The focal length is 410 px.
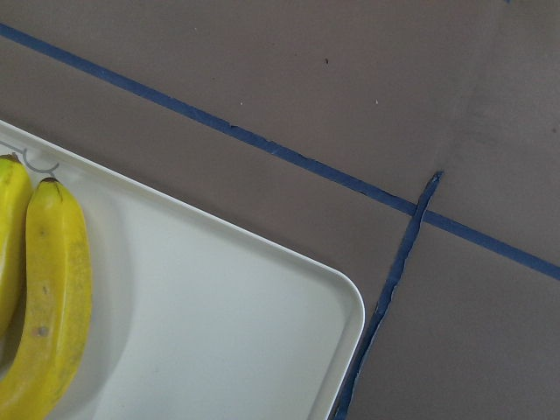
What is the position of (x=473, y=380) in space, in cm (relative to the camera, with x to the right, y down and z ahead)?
(14.5, 12.6, 30.4)

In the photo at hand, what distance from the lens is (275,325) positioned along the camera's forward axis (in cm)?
30.5

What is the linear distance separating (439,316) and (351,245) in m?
0.086

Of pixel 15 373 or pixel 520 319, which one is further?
pixel 520 319

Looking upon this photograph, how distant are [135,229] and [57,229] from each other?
5.4 centimetres

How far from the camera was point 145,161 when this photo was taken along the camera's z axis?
32.5cm

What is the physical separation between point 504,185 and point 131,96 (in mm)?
311

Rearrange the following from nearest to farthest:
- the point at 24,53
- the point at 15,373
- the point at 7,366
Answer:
the point at 15,373, the point at 7,366, the point at 24,53

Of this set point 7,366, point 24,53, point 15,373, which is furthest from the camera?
point 24,53

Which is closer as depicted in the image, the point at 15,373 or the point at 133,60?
the point at 15,373

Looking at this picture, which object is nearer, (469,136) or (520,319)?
(520,319)

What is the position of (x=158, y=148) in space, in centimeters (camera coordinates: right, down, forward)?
(-9.8, -5.1, 32.7)

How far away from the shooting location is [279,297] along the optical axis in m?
0.308

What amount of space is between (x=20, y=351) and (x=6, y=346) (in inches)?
1.80

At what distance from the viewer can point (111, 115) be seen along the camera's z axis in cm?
33.0

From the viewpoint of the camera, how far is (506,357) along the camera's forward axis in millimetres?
307

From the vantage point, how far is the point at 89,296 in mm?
294

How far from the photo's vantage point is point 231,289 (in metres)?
0.309

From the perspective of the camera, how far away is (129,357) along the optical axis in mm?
301

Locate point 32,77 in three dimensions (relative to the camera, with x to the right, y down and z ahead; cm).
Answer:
(-20.4, -11.1, 33.4)

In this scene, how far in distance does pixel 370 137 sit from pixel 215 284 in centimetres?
17.0

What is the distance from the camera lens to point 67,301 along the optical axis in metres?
0.275

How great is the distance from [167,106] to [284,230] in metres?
0.140
